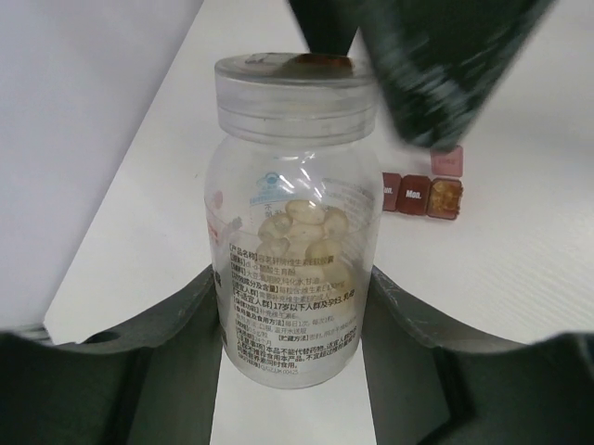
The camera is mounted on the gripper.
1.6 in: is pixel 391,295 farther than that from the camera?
yes
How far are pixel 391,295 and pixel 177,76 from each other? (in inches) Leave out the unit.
23.7
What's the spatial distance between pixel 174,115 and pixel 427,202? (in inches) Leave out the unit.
17.0
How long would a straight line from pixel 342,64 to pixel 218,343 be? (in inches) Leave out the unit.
3.8
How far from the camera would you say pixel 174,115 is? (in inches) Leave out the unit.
23.1
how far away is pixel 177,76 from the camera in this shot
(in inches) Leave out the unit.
23.4
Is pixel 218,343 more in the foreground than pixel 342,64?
no
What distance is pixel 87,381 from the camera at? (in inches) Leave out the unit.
2.0
